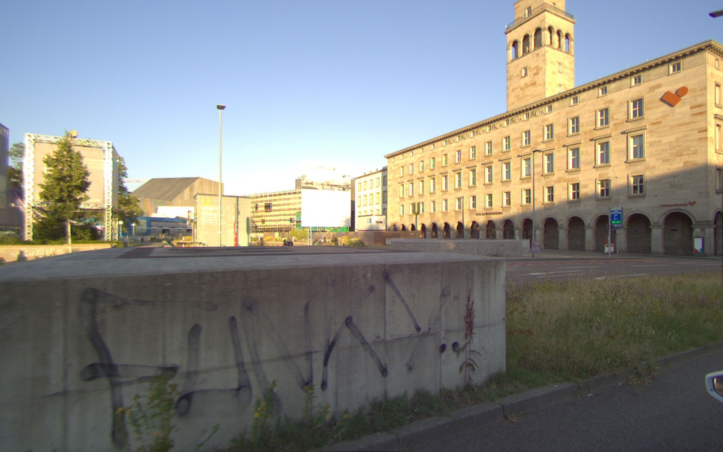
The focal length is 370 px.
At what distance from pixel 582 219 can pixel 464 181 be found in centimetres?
2181

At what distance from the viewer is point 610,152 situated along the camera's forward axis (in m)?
43.9

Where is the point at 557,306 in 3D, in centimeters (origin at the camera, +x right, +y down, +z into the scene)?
(318, 122, 610)

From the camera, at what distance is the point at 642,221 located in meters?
44.0

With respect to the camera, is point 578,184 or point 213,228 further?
point 578,184

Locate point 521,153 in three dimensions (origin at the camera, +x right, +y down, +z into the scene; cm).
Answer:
(2323, -1059, 5467)

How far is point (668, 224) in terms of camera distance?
137 ft

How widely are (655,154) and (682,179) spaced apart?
3706 millimetres

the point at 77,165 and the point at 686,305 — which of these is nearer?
the point at 686,305

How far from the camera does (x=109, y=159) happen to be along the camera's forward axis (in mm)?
30050

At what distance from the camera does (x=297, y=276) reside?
2515 mm

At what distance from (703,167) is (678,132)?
4.21m

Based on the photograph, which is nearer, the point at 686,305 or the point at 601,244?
the point at 686,305

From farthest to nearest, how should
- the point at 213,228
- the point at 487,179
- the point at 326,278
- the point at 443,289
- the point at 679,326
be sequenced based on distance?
the point at 487,179 > the point at 213,228 > the point at 679,326 > the point at 443,289 > the point at 326,278

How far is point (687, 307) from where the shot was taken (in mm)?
5854

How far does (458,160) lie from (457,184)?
419 cm

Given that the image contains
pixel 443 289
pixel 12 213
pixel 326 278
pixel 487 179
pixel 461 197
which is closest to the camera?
pixel 326 278

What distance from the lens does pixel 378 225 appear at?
72644 millimetres

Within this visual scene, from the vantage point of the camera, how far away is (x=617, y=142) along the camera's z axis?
42.8 m

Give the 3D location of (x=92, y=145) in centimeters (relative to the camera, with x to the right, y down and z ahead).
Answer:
(-2148, -627, 2927)

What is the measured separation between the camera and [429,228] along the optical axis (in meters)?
74.3

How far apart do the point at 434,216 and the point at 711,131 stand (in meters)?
41.2

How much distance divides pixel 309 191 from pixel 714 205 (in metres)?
40.7
